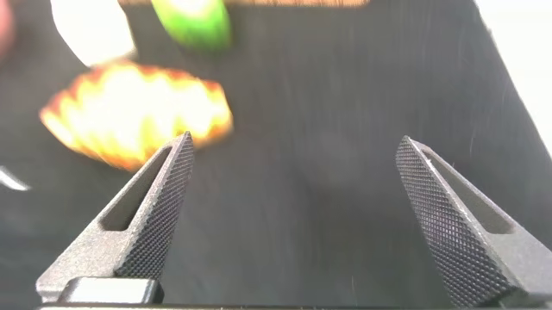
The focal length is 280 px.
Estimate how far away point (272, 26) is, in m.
0.34
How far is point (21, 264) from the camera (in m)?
0.21
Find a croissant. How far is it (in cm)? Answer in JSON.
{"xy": [134, 109], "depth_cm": 22.7}
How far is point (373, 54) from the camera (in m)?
0.32
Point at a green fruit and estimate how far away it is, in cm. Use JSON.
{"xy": [193, 21], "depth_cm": 27.8}
